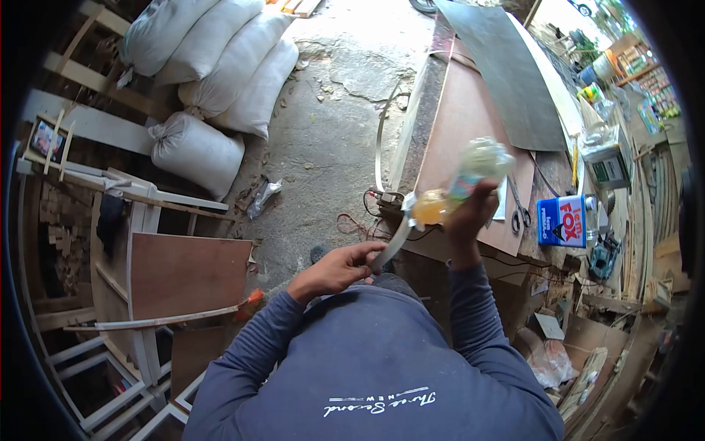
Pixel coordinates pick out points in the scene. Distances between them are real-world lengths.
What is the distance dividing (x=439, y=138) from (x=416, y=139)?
0.238 feet

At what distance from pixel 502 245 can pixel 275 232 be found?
51.07 inches

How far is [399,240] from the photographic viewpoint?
404 millimetres

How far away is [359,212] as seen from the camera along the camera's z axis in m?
1.43

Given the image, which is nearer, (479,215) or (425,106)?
(479,215)

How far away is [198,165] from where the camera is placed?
1.01 metres

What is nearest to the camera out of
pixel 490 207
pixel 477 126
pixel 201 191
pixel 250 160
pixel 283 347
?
pixel 490 207

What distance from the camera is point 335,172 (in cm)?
142.8

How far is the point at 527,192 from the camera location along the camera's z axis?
24.43 inches

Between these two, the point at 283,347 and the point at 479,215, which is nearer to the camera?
the point at 479,215

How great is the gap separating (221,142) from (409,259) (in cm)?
141.1

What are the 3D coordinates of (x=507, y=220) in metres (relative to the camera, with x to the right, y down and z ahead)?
(0.514, -0.005, 0.617)

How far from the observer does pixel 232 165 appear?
4.260 feet

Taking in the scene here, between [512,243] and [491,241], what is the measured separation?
0.325ft

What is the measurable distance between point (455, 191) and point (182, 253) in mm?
1217

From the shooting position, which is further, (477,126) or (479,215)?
(477,126)

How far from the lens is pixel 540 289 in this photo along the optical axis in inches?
55.17

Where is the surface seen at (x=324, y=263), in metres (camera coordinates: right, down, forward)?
(-0.046, 0.068, 0.366)

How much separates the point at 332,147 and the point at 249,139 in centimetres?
62.0

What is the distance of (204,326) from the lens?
5.004 feet

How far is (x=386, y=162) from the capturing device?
140.2cm

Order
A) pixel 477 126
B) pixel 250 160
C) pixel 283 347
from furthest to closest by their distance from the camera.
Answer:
1. pixel 250 160
2. pixel 477 126
3. pixel 283 347

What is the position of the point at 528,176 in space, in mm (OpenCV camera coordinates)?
(636, -163, 620)
